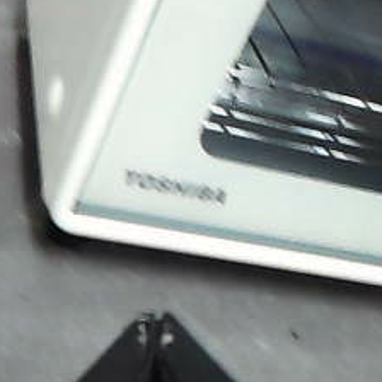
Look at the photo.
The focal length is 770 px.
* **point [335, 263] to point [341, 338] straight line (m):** 0.04
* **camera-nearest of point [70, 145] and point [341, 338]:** point [70, 145]
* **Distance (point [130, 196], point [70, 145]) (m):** 0.03
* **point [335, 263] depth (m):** 0.32
